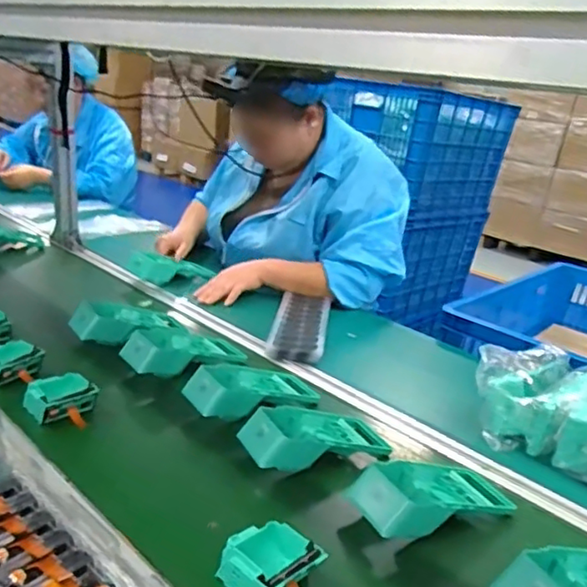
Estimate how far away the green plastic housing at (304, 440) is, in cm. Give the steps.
Opposite edges: (237, 432), (391, 452)
Actual size ≈ 19.5 cm
Size in the image = sqrt((391 - 237)^2 + (452 - 432)^2) = 155 px
Focal length ≈ 610 px
Distance from the camera = focal length * actual size / size in the image = 610 * 19.5 / 155 = 76.7 cm
